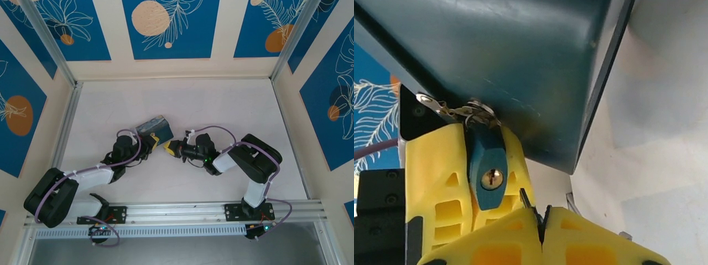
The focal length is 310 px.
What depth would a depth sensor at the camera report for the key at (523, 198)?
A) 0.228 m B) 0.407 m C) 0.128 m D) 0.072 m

C) 0.128 m

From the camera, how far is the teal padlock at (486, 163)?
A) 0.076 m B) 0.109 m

B) 0.109 m

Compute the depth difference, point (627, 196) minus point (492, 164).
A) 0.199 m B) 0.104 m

A) 0.199 m

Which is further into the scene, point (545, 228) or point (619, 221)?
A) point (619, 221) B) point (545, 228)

A) point (619, 221)

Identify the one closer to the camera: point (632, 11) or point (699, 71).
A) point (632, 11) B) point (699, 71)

B) point (699, 71)

